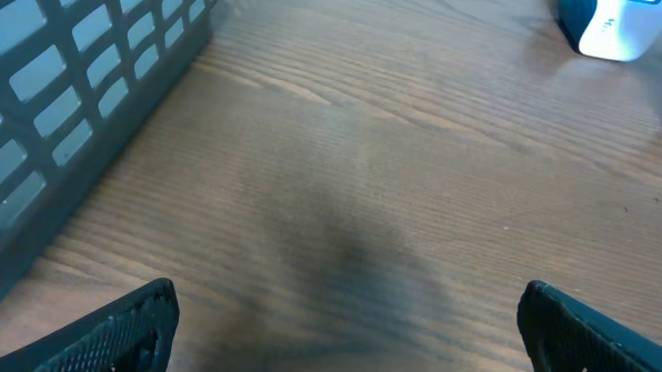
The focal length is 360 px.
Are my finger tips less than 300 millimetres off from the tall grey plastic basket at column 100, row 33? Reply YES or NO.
YES

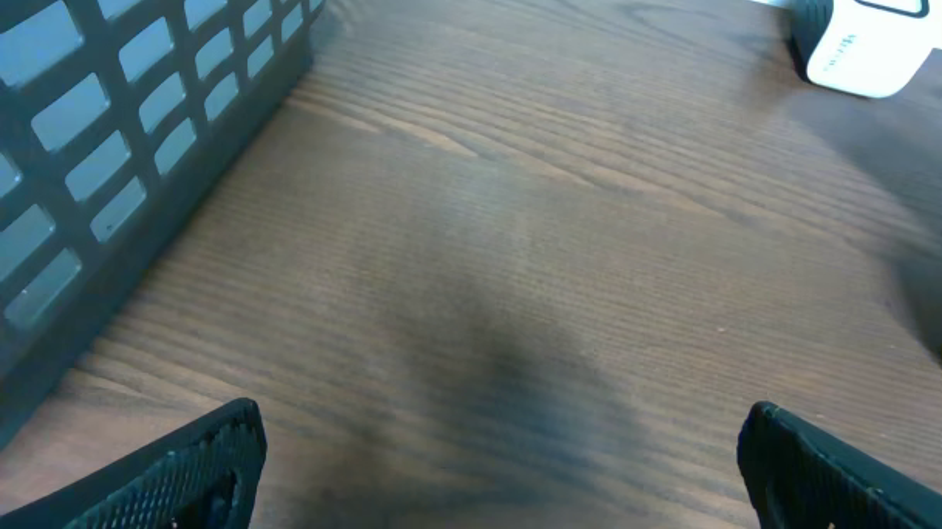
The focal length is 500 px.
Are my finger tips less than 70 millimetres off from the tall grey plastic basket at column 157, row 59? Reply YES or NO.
NO

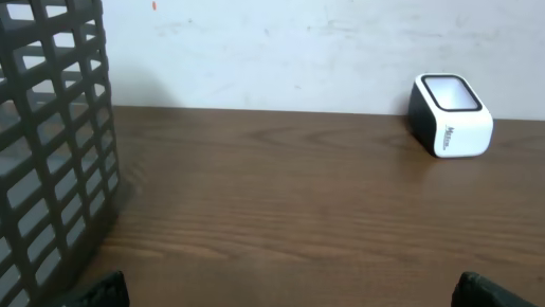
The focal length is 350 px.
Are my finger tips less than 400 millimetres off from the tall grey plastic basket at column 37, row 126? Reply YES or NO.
YES

